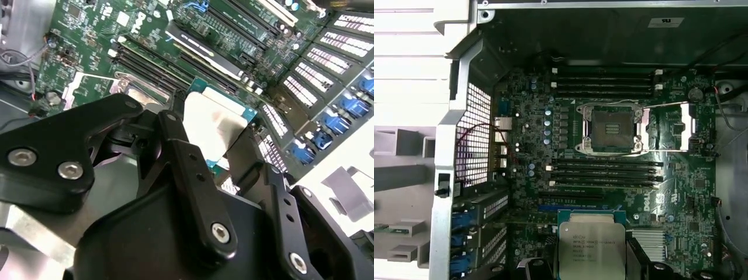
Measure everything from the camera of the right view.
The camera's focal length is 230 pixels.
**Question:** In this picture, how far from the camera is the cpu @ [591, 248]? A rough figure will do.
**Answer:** 5 inches

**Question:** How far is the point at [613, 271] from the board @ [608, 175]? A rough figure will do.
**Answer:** 7 inches

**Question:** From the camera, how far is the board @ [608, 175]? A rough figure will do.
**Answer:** 13 inches

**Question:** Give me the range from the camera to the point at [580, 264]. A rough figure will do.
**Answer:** 5 inches

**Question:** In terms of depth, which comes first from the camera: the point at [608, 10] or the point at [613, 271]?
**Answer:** the point at [613, 271]

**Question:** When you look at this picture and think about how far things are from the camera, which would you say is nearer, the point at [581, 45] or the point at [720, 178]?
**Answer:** the point at [581, 45]

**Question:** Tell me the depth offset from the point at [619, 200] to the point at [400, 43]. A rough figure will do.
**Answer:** 2 inches

